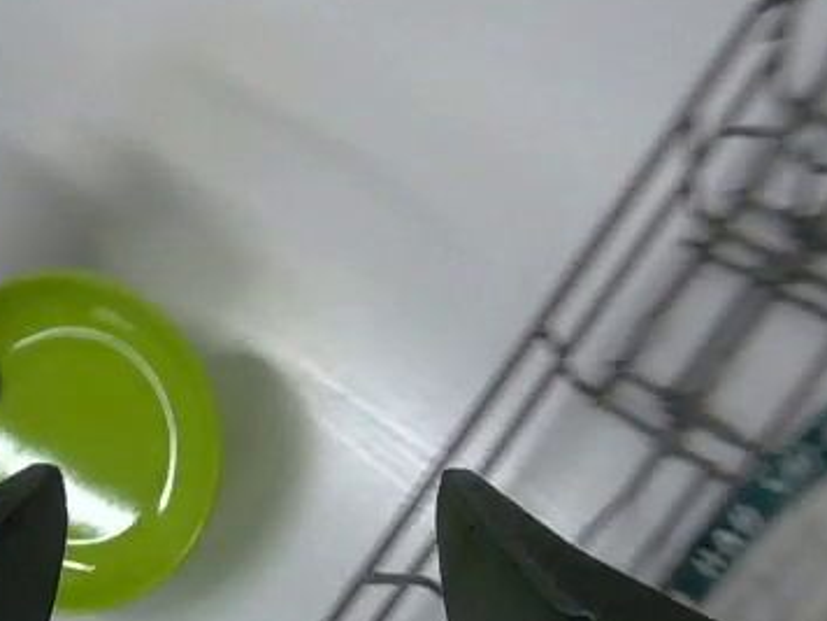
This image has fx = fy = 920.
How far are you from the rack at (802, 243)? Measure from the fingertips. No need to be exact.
30 centimetres
